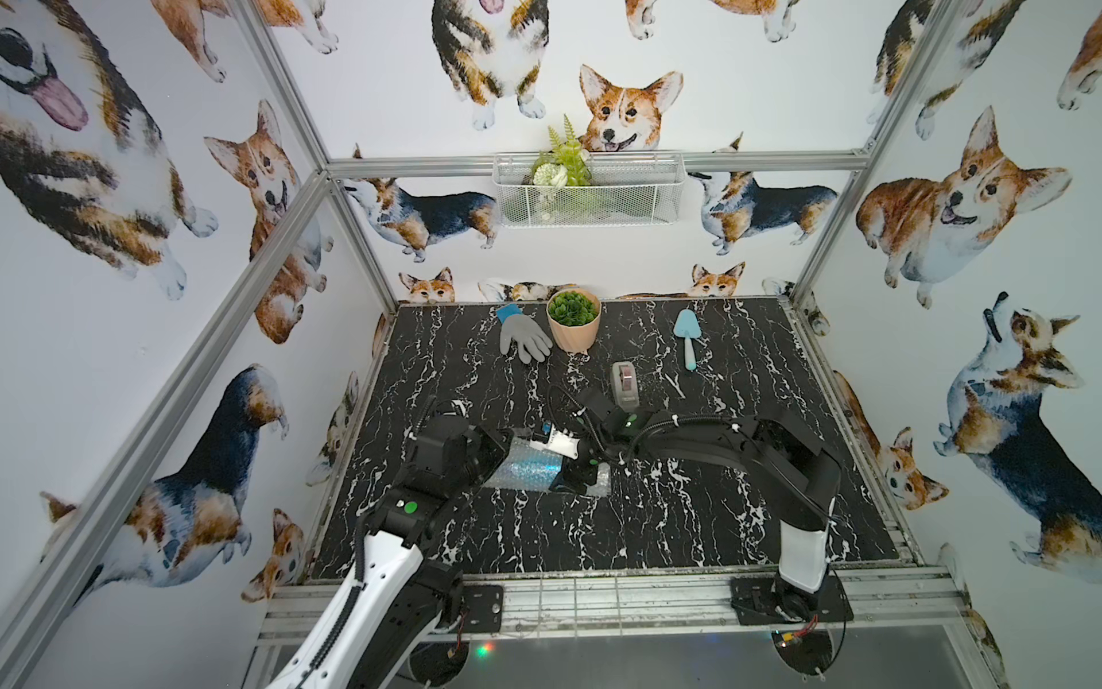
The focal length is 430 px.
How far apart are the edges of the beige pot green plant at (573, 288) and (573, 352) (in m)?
0.165
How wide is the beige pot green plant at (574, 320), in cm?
12.4
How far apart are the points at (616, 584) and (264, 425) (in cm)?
68.7
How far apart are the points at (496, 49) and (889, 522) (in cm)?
120.4
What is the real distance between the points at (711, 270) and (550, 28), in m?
0.722
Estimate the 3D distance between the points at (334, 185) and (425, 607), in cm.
86.2
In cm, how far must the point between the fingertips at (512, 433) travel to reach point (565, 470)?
11.6
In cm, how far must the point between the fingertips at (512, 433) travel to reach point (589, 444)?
14.1
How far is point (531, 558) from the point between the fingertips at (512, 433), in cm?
24.5
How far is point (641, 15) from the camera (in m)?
0.765
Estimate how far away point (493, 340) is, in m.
1.155
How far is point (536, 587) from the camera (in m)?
0.786
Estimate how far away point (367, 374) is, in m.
1.146
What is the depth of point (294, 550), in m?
0.842
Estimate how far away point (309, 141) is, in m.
0.876
